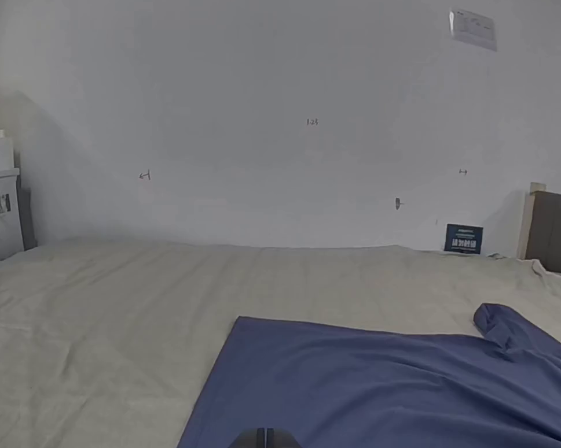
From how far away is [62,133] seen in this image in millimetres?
1219

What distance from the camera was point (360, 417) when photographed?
314 mm

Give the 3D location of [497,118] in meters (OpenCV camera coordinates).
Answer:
(0.887, -0.477, 1.151)

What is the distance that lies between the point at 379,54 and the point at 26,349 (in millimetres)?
1378

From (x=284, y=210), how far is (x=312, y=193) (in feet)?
0.405

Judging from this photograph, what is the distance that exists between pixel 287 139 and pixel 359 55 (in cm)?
43.9

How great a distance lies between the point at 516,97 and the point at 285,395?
1490mm

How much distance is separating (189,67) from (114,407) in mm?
1204

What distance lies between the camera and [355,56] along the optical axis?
1.147 m

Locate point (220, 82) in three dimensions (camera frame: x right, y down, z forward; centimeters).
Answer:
(-21.7, -54.5, 118.0)

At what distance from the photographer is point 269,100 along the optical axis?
3.888ft

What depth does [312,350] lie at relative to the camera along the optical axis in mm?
452

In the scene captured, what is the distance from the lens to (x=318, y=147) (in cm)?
120.5

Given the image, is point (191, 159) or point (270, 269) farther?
point (191, 159)

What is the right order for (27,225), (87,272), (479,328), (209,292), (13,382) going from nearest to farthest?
(13,382)
(479,328)
(209,292)
(87,272)
(27,225)

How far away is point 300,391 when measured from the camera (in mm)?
361

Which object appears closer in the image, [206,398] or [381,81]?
[206,398]

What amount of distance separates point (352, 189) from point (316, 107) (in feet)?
1.099

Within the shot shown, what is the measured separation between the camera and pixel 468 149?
1.179 metres

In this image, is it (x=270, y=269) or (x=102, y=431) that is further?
(x=270, y=269)

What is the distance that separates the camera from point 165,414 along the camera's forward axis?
30.8 cm

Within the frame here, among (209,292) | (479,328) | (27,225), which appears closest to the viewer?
(479,328)

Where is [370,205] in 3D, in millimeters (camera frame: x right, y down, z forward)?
(340, -77, 1229)
